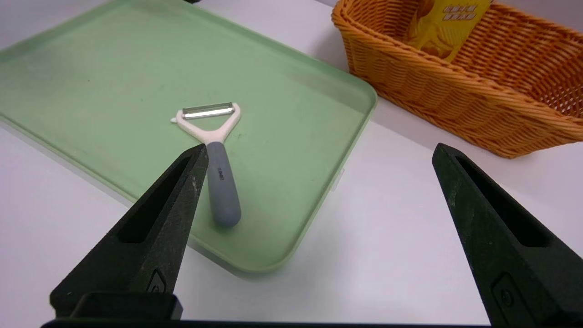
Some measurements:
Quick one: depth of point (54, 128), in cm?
28.4
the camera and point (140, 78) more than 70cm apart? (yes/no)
No
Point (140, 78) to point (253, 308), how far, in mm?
278
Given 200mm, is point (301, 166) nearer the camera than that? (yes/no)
No
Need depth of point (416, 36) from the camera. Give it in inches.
13.3
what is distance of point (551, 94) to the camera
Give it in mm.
364
